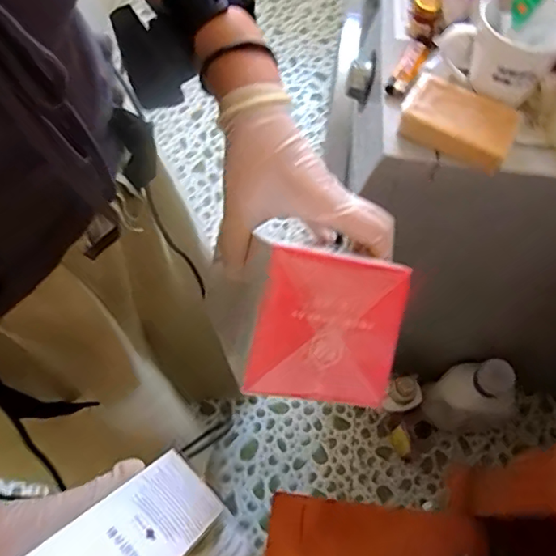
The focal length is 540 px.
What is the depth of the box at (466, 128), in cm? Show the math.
Endpoints: (403, 101), (512, 145)
Physical size ≈ 11.3 cm
Apparent size = √((512 − 403)² + (145 − 101)²) = 118 px
Distance = focal length × physical size ÷ apparent size = 540 × 11.3 ÷ 118 = 51.7 cm
